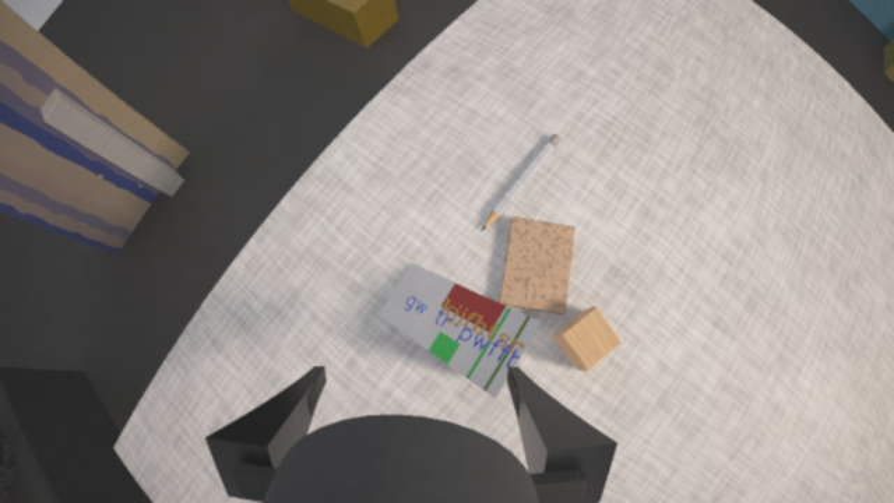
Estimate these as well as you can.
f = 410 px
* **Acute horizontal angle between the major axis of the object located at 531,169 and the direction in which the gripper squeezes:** 50 degrees
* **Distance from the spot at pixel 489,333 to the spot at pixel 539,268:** 8 cm
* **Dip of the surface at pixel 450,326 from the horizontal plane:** 42 degrees
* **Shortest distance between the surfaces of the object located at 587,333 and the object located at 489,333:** 2 cm
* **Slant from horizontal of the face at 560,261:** 0 degrees
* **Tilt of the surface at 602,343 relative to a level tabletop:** 0 degrees
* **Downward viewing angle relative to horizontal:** 76 degrees
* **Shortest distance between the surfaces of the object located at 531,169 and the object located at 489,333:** 4 cm
